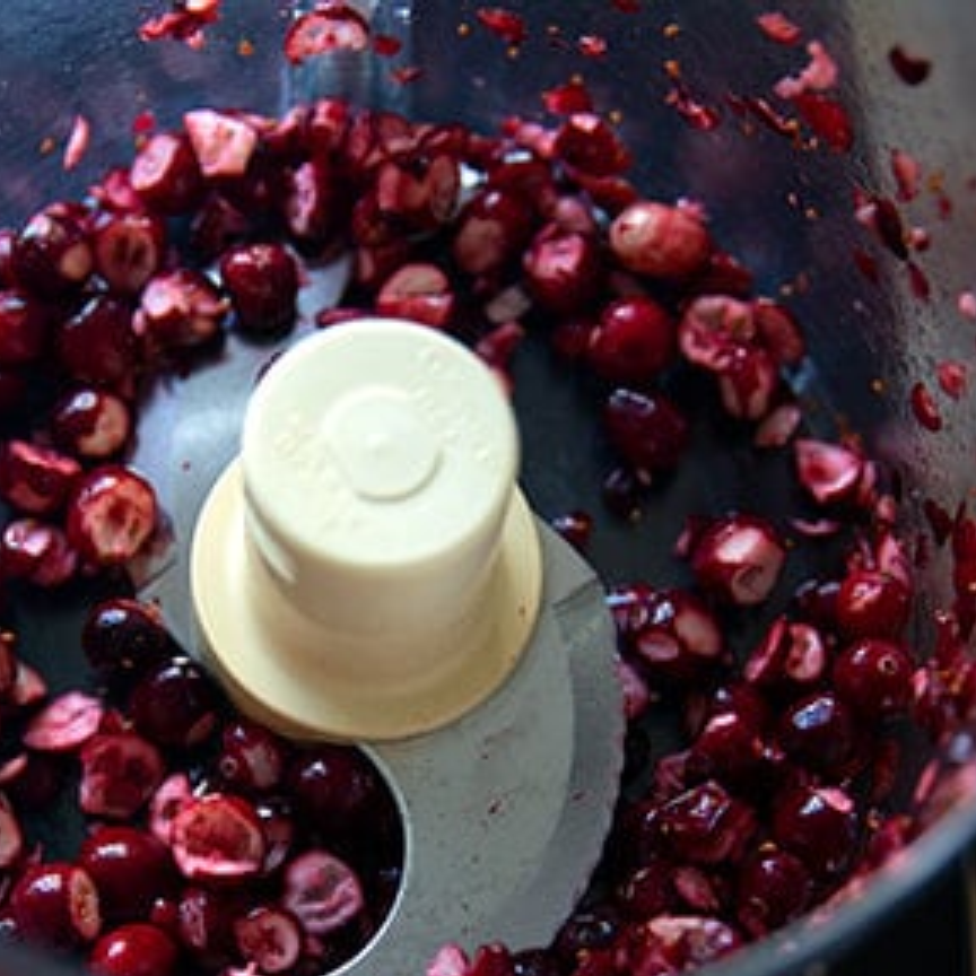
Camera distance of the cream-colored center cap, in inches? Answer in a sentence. The estimated depth of the cream-colored center cap from the camera is 18 inches.
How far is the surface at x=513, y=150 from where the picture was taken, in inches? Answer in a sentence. In camera coordinates, the surface at x=513, y=150 has a depth of 21 inches.
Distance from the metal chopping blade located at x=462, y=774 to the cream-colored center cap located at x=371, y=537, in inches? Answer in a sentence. The straight-line distance between the cream-colored center cap located at x=371, y=537 and the metal chopping blade located at x=462, y=774 is 2 inches.
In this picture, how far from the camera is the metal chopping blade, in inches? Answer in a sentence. In this image, the depth of the metal chopping blade is roughly 20 inches.
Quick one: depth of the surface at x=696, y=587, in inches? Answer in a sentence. The camera is separated from the surface at x=696, y=587 by 21 inches.
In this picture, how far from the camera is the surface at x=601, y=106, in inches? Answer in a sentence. The surface at x=601, y=106 appears at a camera distance of 21 inches.
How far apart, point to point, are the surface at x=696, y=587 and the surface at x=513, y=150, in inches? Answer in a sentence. A straight line from the surface at x=696, y=587 to the surface at x=513, y=150 would be 3 inches long.
